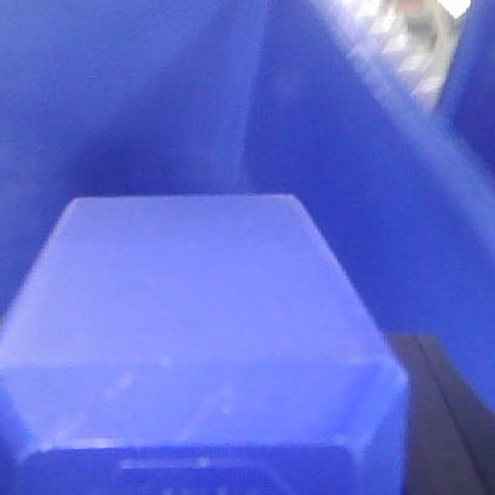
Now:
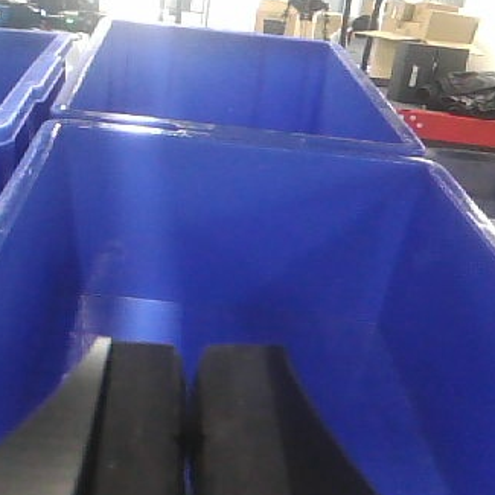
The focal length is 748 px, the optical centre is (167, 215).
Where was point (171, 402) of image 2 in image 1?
on the gripper
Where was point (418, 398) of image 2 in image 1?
hidden
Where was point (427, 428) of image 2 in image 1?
hidden
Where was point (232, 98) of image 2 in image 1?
out of view
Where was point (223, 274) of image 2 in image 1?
[34, 135]
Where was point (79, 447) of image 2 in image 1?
on the gripper
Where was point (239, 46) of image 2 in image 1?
out of view
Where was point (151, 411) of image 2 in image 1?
on the gripper
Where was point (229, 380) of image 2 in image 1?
on the gripper
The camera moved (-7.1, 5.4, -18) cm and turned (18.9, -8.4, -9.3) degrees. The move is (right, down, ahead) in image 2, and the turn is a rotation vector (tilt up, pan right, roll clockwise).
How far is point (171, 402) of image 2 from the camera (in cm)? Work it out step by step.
In image 1: it moves with the camera, so can't triangulate
Depth: about 10.3 cm
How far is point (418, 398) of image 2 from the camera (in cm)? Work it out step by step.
In image 1: hidden, so can't triangulate
Depth: about 60.2 cm
